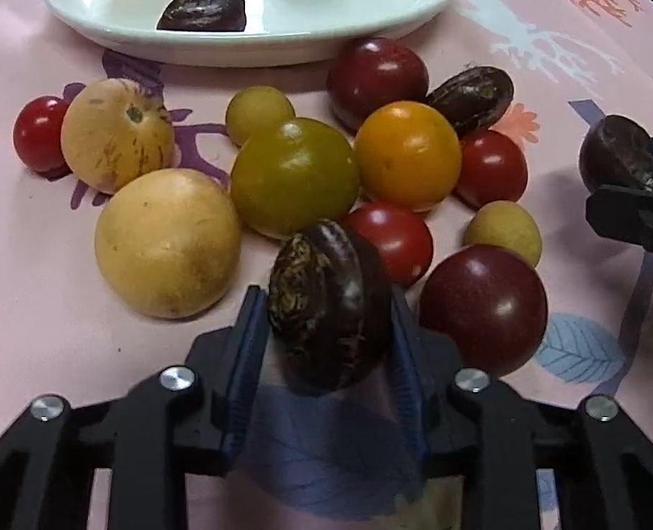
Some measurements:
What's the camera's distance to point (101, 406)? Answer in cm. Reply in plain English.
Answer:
Point (101, 406) has a depth from the camera of 7.9cm.
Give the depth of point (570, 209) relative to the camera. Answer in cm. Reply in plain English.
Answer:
Along the camera's viewing axis, point (570, 209) is 16.7cm out.
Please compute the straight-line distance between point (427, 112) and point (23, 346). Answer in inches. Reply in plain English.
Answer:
Between point (427, 112) and point (23, 346), the distance is 6.1in.
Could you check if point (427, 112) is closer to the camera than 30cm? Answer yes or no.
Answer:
Yes.
